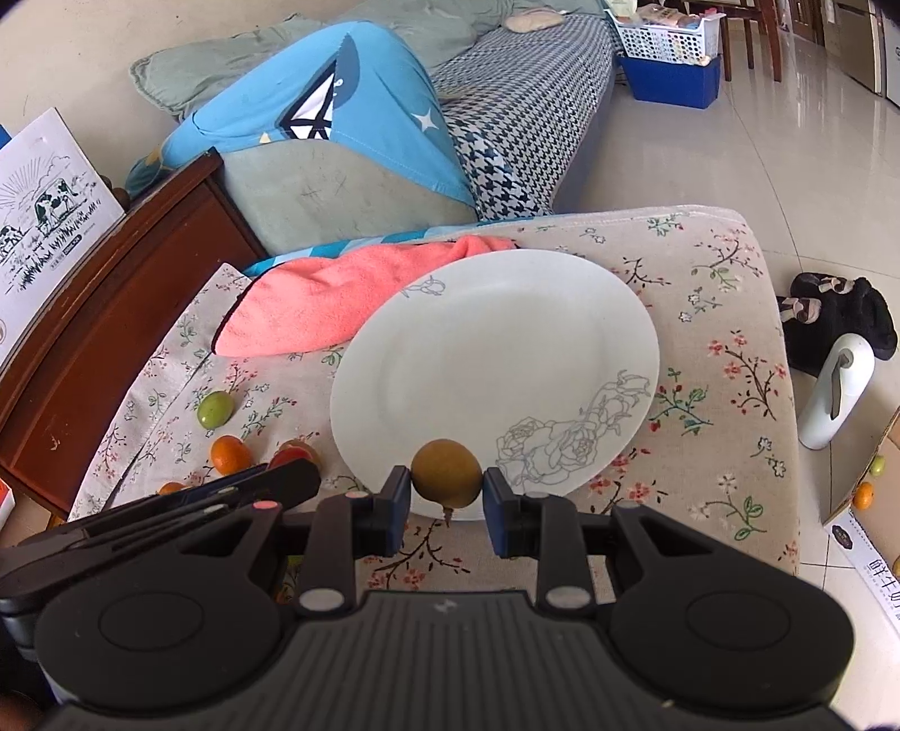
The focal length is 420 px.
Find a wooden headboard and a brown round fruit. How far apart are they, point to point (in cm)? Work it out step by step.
Wooden headboard: pixel (113, 293), depth ~ 36.4 cm
Brown round fruit: pixel (448, 475), depth ~ 13.8 cm
Gap in the image plane ~ 40.4 cm
Depth gap = 36.4 - 13.8 = 22.6 cm
Total distance = sqrt(gap in the image plane**2 + depth gap**2) = sqrt(40.4**2 + 22.6**2) = 46.3 cm
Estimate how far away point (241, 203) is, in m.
0.502
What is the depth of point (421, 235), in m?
0.419
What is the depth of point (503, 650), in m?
0.046
